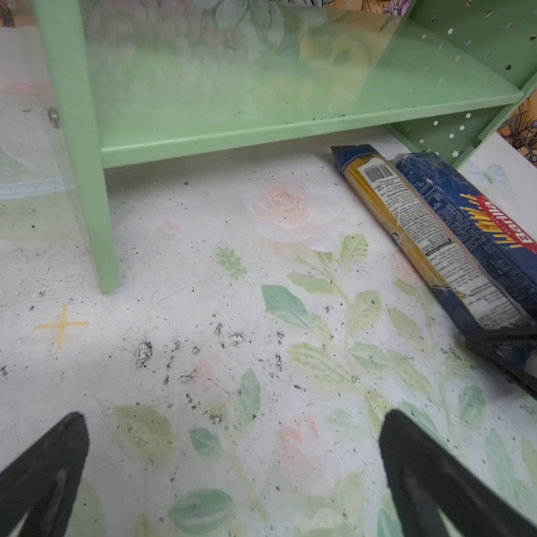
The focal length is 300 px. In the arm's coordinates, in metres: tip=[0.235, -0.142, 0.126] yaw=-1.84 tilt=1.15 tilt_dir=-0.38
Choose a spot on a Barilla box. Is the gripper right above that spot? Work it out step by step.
Barilla box: at (513, 258)
Spot straight below the gripper: (189, 473)
Offset right in the image ≈ 0.331 m
Offset up in the image ≈ 0.181 m
Image right, in the arm's axes = (cos(yaw), sin(yaw)) = (cos(-1.84), sin(-1.84)) = (-0.266, -0.964)
Image up, in the arm's axes = (-sin(yaw), cos(yaw)) = (0.964, -0.266)
Move = offset right * image right + offset up * image up = 0.331 * (-0.266, -0.964) + 0.181 * (0.964, -0.266) = (0.086, -0.367) m
Goal = tip + move = (0.235, -0.142) + (0.086, -0.367) = (0.321, -0.509) m
Distance to move = sqrt(0.086^2 + (-0.367)^2) = 0.377 m
Lined up (within 0.02 m)? 0.377 >= 0.02, so no
